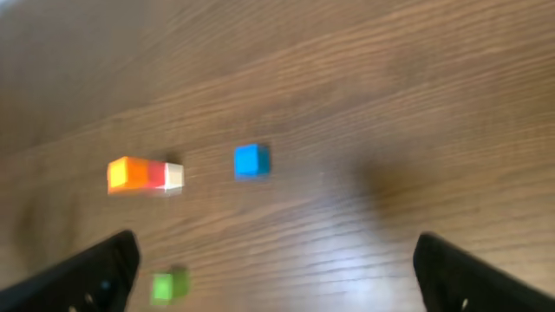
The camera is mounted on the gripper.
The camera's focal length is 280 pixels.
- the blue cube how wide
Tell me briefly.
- About 1.3 in.
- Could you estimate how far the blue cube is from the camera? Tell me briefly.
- I'd say 10.9 in.
